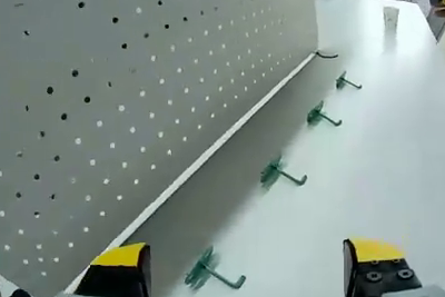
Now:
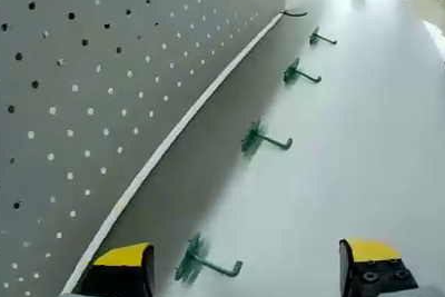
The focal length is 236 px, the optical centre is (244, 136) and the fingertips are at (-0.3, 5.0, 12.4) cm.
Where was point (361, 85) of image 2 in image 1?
[378, 130]
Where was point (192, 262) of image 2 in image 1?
[203, 271]
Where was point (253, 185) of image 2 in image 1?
[266, 214]
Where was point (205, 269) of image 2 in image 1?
[212, 279]
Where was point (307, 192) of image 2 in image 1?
[314, 225]
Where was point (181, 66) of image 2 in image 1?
[216, 99]
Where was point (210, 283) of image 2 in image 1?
[216, 292]
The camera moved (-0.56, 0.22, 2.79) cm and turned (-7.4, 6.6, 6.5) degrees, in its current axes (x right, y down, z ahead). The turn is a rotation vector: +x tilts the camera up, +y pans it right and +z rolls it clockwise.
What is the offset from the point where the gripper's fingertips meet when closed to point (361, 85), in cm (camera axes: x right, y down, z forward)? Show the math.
In image 1: (378, 130)
Lens distortion: too large to triangulate
Depth ≈ 28.3 cm
Right of the camera ≈ 15.5 cm
Down from the camera ≈ -6.8 cm
From the fingertips = (right, down, depth) - fingertips = (15.5, -6.8, 28.3) - (-0.3, 5.0, 12.4) = (15.8, -11.8, 15.9) cm
Between the fingers? no
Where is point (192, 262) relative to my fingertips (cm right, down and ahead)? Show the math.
In image 1: (203, 271)
Lens distortion: too large to triangulate
Depth ≈ 16.9 cm
Right of the camera ≈ -4.2 cm
Down from the camera ≈ 10.3 cm
From the fingertips = (right, down, depth) - fingertips = (-4.2, 10.3, 16.9) - (-0.3, 5.0, 12.4) = (-3.9, 5.3, 4.5) cm
Between the fingers? no
